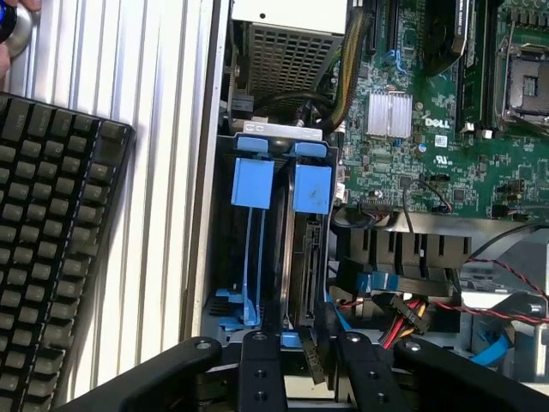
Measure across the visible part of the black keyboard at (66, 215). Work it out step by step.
Physical size ~ 23.4 cm
Opposite edges: (66, 111), (66, 367)
Size in the image = 367 - 111 = 256 px
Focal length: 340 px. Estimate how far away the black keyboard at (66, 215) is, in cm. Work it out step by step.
Distance = focal length * physical size / size in the image = 340 * 23.4 / 256 = 31.1 cm
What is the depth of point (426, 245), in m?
0.26
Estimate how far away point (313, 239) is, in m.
0.20
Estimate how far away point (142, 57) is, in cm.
34.3
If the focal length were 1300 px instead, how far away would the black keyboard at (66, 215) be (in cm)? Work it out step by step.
Distance = focal length * physical size / size in the image = 1300 * 23.4 / 256 = 118.8 cm
